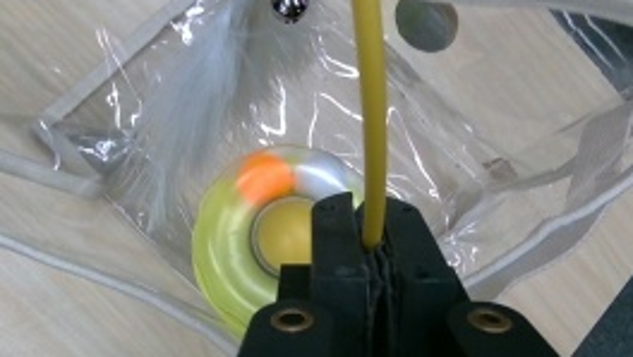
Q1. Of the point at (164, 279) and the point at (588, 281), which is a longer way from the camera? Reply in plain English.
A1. From the camera's viewpoint, the farther of the point at (164, 279) and the point at (588, 281) is the point at (588, 281).

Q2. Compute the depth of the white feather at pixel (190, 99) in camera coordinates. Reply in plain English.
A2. Measured from the camera, the white feather at pixel (190, 99) is 0.343 metres away.

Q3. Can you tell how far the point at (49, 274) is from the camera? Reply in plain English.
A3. The camera is separated from the point at (49, 274) by 0.308 metres.

